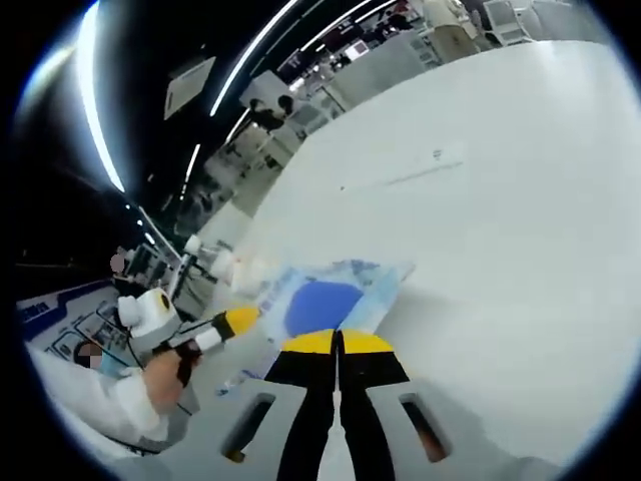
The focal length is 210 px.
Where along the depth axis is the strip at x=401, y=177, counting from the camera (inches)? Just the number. 12.3
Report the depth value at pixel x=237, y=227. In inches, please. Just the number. 81.1
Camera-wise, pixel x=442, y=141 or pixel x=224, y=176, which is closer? pixel x=442, y=141
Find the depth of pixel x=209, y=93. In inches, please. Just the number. 119.5
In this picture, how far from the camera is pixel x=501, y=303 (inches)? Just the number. 4.9
